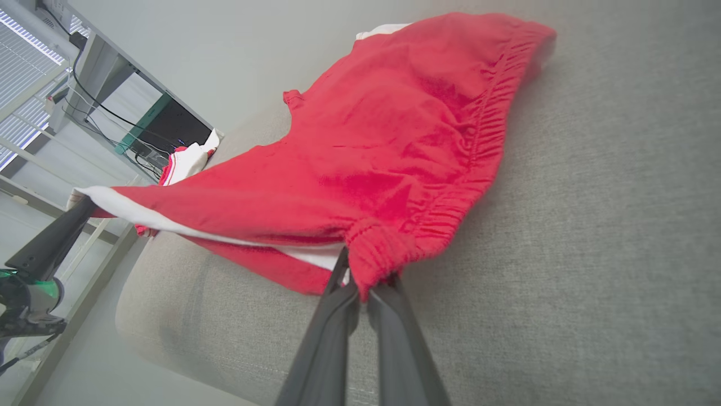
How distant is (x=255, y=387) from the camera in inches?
8.06

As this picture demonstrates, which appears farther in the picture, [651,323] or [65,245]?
[65,245]

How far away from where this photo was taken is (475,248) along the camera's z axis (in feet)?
0.490

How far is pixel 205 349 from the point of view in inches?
9.79

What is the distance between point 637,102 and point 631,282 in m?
0.098

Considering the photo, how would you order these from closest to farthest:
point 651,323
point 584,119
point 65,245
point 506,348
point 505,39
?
point 651,323
point 506,348
point 584,119
point 505,39
point 65,245

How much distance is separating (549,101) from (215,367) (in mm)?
320

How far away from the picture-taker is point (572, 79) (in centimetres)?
16.6

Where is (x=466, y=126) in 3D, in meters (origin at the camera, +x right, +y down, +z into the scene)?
(0.064, -0.059, 0.166)

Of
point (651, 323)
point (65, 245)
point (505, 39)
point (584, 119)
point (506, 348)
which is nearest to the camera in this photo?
point (651, 323)

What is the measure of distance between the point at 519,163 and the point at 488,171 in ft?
0.072

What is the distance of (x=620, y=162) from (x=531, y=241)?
0.179ft

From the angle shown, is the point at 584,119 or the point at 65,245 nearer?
the point at 584,119

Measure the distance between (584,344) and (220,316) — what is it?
26.9 centimetres

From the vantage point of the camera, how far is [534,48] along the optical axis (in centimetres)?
16.7

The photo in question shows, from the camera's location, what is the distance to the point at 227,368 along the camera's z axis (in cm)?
22.5

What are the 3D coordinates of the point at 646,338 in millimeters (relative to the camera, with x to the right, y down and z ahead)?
(102, 41, 93)

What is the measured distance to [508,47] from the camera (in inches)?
6.82

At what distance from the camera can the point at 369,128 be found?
0.654ft

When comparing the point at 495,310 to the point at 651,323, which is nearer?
the point at 651,323

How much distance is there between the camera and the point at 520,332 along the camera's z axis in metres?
0.119

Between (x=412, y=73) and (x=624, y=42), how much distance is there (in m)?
0.131

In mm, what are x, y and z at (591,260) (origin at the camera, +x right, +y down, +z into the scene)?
(98, 16, 115)
